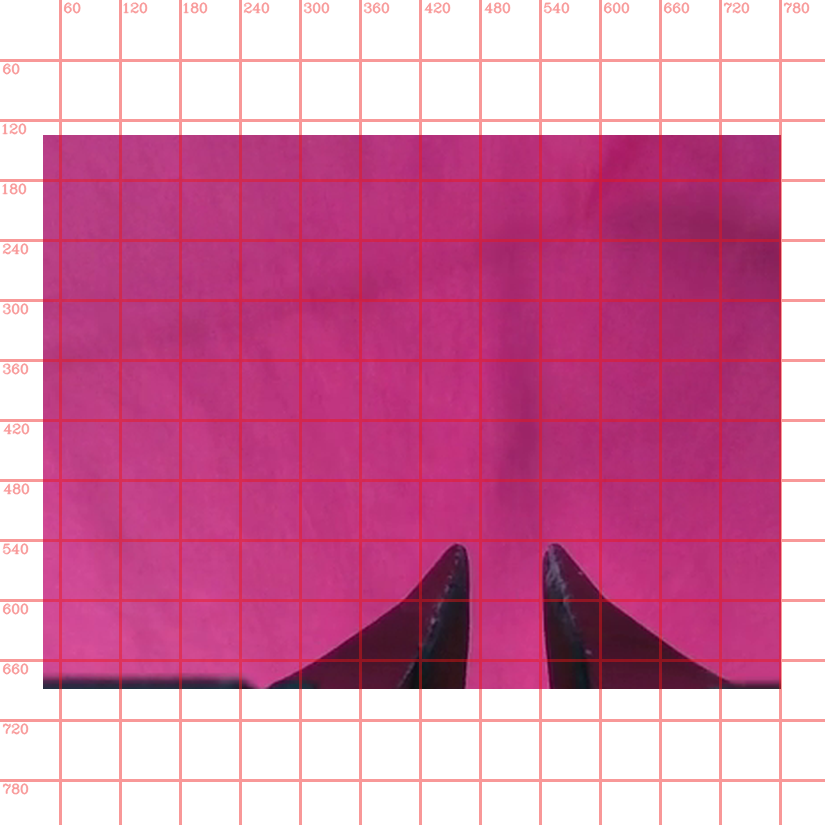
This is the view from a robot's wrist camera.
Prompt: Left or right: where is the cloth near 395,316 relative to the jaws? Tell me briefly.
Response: It's left for the cloth near 395,316.

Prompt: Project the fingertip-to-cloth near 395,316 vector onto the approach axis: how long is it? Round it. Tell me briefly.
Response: Roughly 5 centimeters ahead of the tips.

